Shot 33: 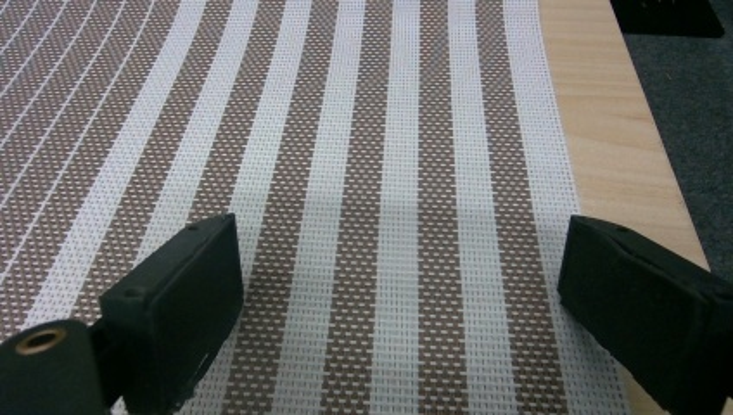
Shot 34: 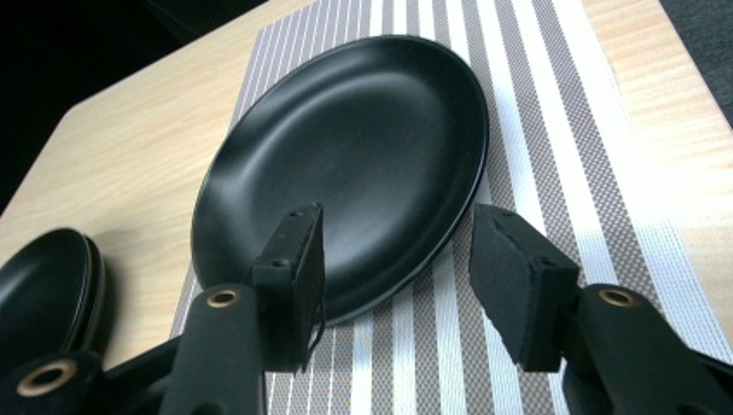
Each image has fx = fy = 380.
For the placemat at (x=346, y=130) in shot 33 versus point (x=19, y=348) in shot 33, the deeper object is the placemat at (x=346, y=130) in shot 33.
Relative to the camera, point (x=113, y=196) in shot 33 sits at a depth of 116 mm.
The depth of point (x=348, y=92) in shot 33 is 136 mm.
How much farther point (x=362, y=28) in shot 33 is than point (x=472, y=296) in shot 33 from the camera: 54 mm.
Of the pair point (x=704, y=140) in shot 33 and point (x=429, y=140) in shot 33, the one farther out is point (x=704, y=140) in shot 33.
